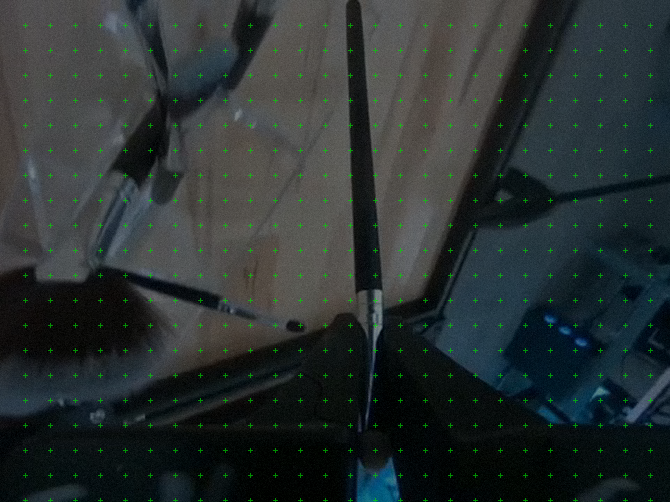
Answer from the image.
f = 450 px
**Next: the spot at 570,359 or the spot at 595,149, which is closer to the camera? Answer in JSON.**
{"estimate": "spot at 595,149"}

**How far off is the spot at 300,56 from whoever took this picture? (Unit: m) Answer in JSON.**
{"estimate_m": 0.24}

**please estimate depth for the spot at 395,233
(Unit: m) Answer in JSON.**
{"estimate_m": 0.37}

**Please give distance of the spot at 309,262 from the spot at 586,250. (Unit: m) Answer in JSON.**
{"estimate_m": 3.29}

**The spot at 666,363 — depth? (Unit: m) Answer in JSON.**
{"estimate_m": 2.82}

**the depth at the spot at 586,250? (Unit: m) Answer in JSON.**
{"estimate_m": 3.12}

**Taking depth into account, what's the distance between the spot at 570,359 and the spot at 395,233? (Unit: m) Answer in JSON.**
{"estimate_m": 3.11}

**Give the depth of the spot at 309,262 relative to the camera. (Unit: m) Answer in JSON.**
{"estimate_m": 0.33}

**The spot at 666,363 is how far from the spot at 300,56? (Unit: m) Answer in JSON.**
{"estimate_m": 3.40}

